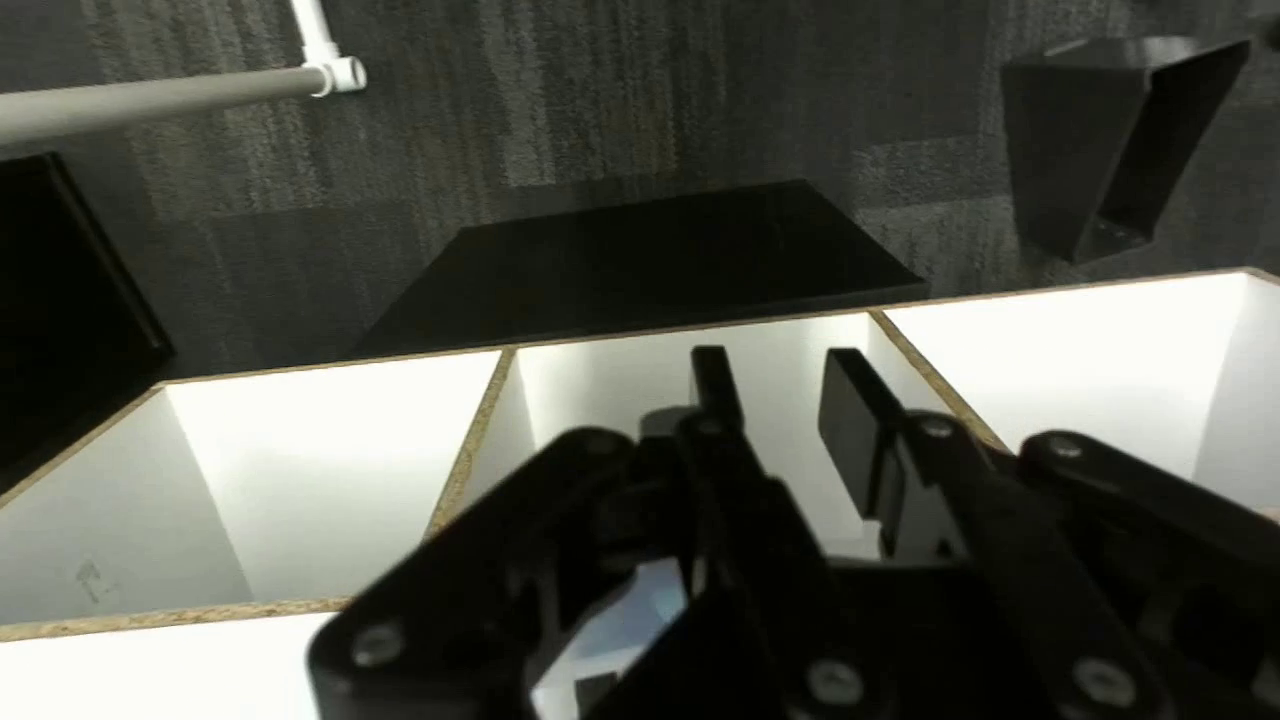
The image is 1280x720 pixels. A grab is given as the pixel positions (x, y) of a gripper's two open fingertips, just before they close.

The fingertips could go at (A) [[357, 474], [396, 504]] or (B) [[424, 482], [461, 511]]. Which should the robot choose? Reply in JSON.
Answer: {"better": "B", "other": "misses"}

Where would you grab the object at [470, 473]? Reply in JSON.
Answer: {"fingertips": [[427, 497], [477, 509]]}

